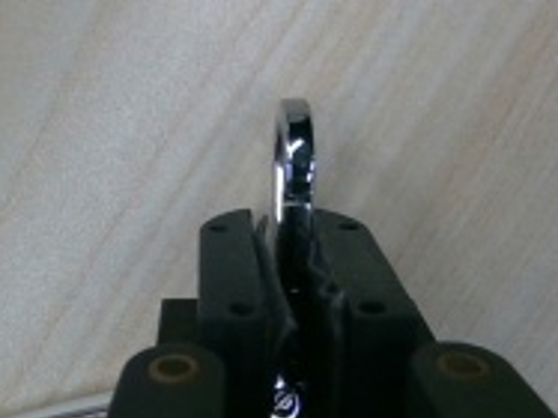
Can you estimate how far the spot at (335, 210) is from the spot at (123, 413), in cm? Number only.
5
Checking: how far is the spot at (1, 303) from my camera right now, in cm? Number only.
12
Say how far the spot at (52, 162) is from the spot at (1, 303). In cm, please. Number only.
3
